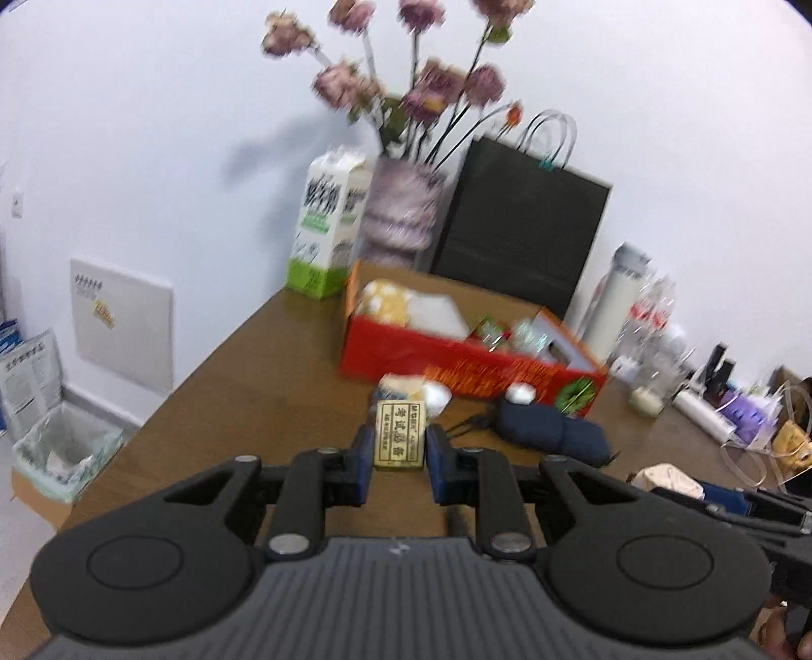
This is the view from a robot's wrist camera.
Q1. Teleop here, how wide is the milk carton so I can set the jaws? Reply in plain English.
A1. 9 centimeters wide.

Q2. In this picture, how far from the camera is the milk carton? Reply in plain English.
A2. Around 50 centimeters.

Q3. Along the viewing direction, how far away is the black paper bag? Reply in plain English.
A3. 61 centimeters.

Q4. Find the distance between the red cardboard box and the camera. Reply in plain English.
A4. 38 centimeters from the camera.

